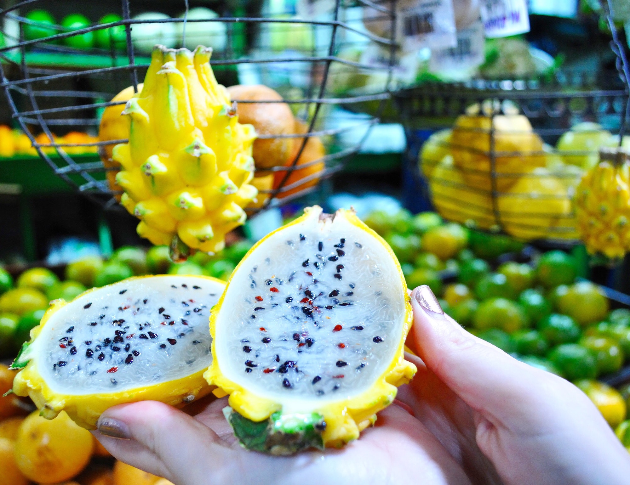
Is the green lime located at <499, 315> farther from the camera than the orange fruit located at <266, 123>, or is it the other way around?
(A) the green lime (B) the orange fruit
A
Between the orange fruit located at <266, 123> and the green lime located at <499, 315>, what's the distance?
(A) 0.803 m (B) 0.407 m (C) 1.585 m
B
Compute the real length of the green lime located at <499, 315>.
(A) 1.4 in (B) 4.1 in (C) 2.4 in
C
